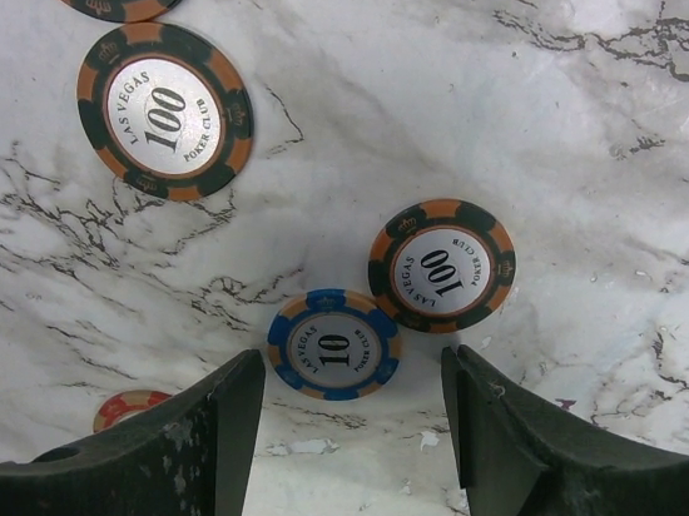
Q1. Measure the sideways offset of the blue poker chip from the jaws. Tell me briefly.
A1. About 0.006 m to the left.

Q2. Need depth of the blue poker chip from the camera. Tell me briefly.
A2. I'd estimate 0.148 m.

